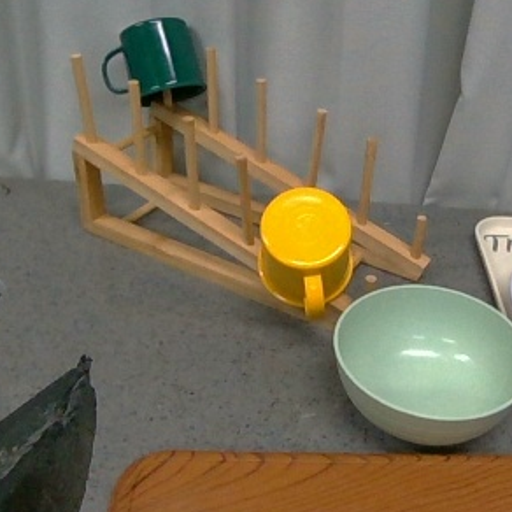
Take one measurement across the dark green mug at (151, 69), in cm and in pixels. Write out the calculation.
True span ≈ 7.1 cm
Edge pixels: (139, 21), (158, 96)
Apparent span = √((158 − 139)² + (96 − 21)²) = 77 px
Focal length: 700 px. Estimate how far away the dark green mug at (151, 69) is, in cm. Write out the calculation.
Distance = focal length × true span / apparent span = 700 × 7.1 / 77 = 64.5 cm
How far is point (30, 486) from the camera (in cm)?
7.9
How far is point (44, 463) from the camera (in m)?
0.082
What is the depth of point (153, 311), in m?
0.590
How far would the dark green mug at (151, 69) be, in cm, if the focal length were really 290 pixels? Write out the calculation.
Distance = focal length × true span / apparent span = 290 × 7.1 / 77 = 26.7 cm
